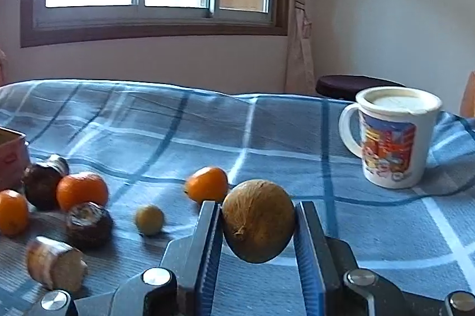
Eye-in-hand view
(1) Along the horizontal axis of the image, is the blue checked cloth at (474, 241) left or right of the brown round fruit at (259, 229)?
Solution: Right
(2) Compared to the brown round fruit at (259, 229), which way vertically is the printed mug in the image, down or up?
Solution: Up
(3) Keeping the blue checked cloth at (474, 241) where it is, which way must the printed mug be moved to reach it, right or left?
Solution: Right
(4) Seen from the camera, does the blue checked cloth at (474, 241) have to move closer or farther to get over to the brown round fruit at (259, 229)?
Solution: Closer
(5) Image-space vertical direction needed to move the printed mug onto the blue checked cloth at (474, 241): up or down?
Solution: Down
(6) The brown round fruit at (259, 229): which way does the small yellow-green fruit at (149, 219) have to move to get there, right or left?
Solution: Right
